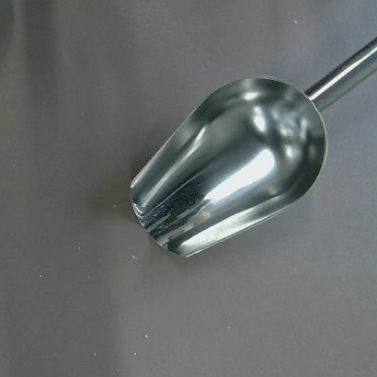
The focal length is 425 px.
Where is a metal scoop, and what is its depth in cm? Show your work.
Location: (229, 165)
Edge pixels: (245, 79), (324, 158)
Apparent size = √((324 - 245)² + (158 - 79)²) = 112 px
True size ≈ 7.8 cm
Depth = focal length × true size / apparent size = 425 × 7.8 / 112 = 29.6 cm
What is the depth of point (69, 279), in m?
0.334
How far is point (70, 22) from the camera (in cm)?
33.6
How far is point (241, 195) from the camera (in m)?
0.306
